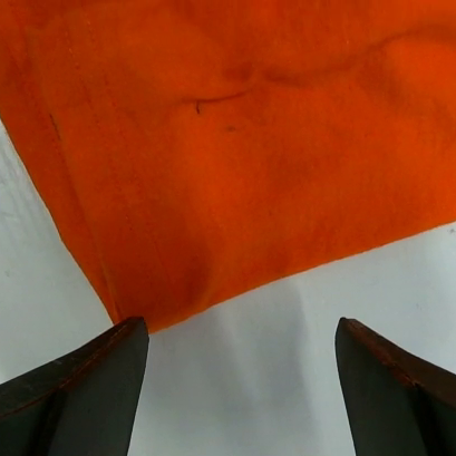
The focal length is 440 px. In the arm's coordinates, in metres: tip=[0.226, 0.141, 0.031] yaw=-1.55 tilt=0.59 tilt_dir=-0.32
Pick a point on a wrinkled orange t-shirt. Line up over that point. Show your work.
Wrinkled orange t-shirt: at (215, 149)
Where the gripper would land: (223, 296)
Offset right in the picture ≈ -0.002 m
Offset up in the picture ≈ 0.057 m
Picture right, in the arm's axes = (cos(yaw), sin(yaw)) = (cos(-1.55), sin(-1.55)) = (0.021, -1.000)
Picture up, in the arm's axes = (-sin(yaw), cos(yaw)) = (1.000, 0.021)
Move = offset right × picture right + offset up × picture up = -0.002 × (0.021, -1.000) + 0.057 × (1.000, 0.021) = (0.057, 0.003) m
Goal = tip + move = (0.226, 0.141) + (0.057, 0.003) = (0.283, 0.144) m
Length of the move = √(0.057² + 0.003²) = 0.057 m
Lined up before the move (within 0.02 m)? 0.057 ≥ 0.02, so no
